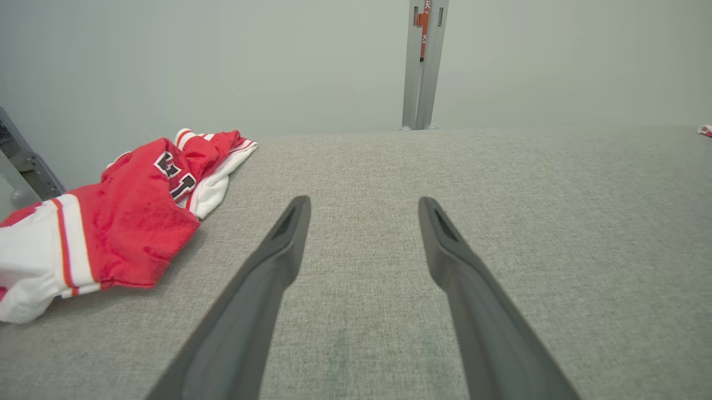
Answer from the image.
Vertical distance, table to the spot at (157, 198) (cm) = 4
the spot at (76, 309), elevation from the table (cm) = 0
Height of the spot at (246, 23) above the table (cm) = 10
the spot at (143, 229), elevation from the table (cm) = 3
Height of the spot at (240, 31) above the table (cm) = 8
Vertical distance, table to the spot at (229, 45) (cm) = 6
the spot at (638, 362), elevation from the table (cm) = 0
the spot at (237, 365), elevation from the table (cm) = 10
